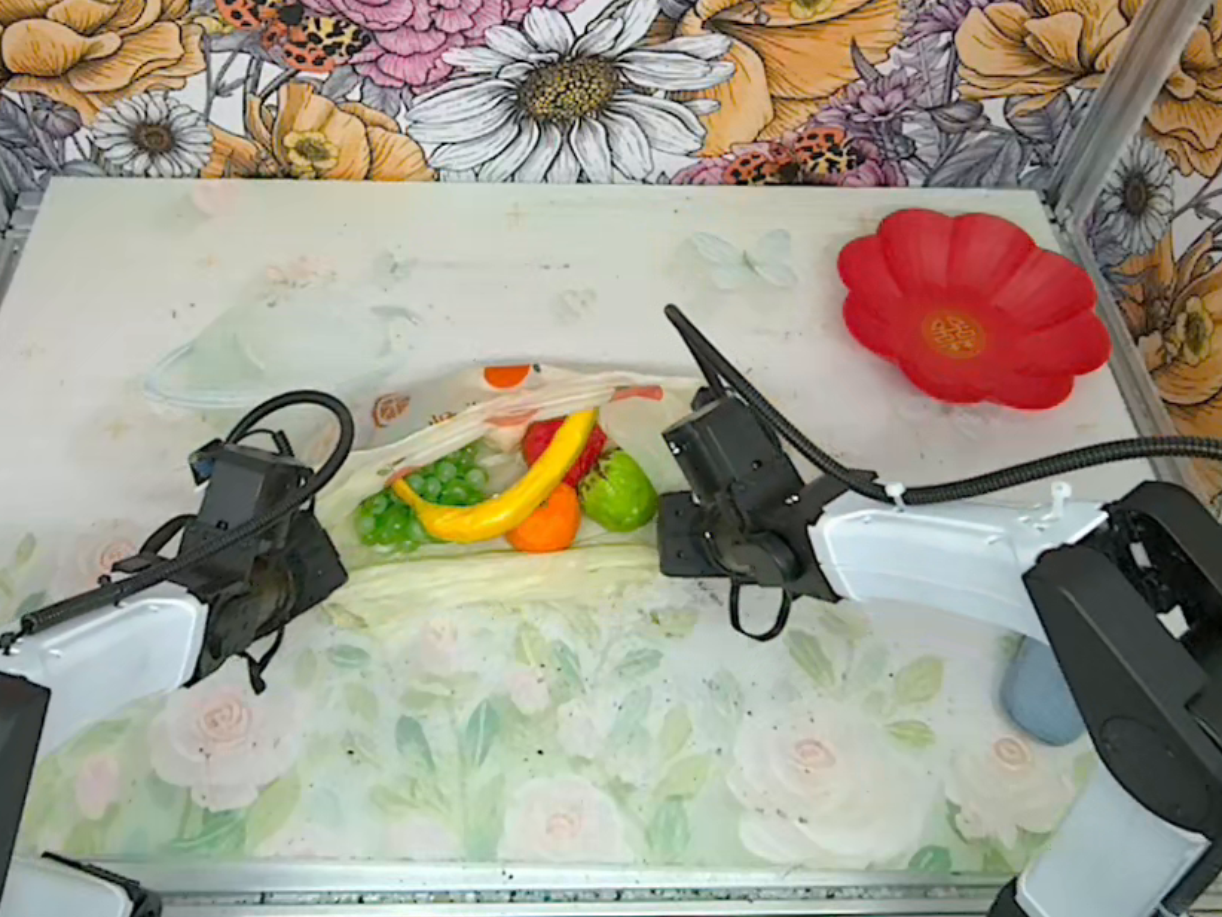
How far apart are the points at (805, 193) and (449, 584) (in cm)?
64.0
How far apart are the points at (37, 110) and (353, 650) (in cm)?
66.8
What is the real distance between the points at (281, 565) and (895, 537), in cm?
41.8
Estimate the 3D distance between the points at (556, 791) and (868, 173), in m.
0.769
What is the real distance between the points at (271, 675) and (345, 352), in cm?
33.6
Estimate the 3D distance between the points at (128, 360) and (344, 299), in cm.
21.9
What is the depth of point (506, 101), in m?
1.186
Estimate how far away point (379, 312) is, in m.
1.139
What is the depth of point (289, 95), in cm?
117.4
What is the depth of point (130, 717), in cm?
88.0
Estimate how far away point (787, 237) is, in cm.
120.4
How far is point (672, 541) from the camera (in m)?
0.876
